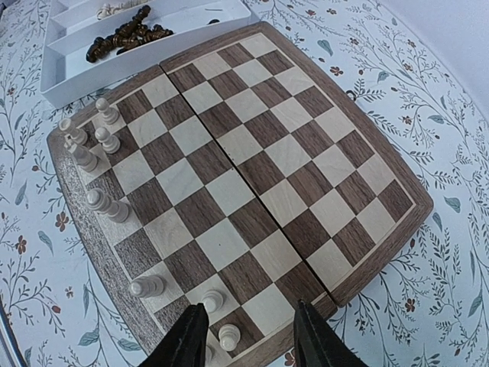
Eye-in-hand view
**Question:** If the hand keeps moving straight where it points, how far until the fingertips are level with the board near (269, 195)? Answer in m. Round it. Answer in JSON.
**Answer:** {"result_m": 0.12}

**Question:** Estimate how much forward motion is left before the fingertips draw even with the white two-compartment tray near (69, 88). Answer in m. Round it. Answer in JSON.
**Answer:** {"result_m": 0.19}

**Question:** Tell me the up/down offset of the white two-compartment tray near (69, 88) relative to the end effector's line of sight in the wrist image. Answer in m. Round it. Answer in JSON. Count up as positive.
**Answer:** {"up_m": 0.08}

**Question:** From the wrist camera view, is the board near (269, 195) on the gripper's left side? Answer in JSON.
**Answer:** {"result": false}

**Question:** Where does the white two-compartment tray near (69, 88) sit, left or right, with respect to the gripper? Answer in JSON.
**Answer:** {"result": "left"}

